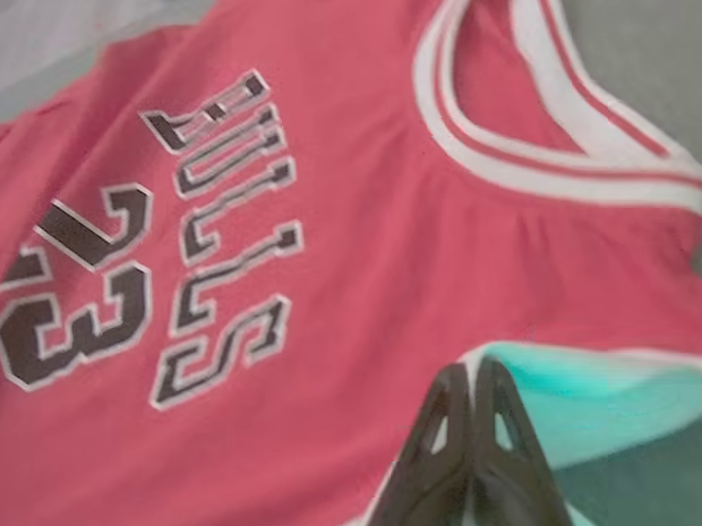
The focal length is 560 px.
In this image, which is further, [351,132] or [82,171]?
[82,171]

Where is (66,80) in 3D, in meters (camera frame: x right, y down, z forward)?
(-0.186, -0.119, 0.429)

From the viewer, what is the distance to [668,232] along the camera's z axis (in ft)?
0.537

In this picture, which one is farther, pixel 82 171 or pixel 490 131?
pixel 82 171

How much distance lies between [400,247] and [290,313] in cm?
4.9

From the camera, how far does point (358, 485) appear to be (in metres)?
0.178

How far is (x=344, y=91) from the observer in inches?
10.07

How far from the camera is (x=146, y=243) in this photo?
0.279m

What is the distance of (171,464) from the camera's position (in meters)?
0.218

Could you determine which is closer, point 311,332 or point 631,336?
point 631,336

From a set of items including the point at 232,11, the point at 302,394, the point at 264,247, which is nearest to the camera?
the point at 302,394

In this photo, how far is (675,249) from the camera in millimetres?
161

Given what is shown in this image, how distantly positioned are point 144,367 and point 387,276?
0.377 feet

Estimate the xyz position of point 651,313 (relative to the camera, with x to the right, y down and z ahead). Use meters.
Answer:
(0.090, 0.014, 0.155)

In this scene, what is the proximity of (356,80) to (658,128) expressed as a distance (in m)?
0.129

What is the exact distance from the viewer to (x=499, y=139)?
0.673ft

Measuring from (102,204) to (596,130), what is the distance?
23.1 centimetres

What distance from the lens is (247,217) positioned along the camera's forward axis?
0.823 ft

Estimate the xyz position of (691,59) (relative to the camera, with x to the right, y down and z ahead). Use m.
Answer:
(0.125, -0.077, 0.195)

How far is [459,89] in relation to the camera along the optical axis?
23.0 centimetres

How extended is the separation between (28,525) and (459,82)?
25.1cm

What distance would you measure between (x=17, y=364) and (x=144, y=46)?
6.86 inches

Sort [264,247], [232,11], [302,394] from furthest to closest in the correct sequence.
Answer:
[232,11], [264,247], [302,394]
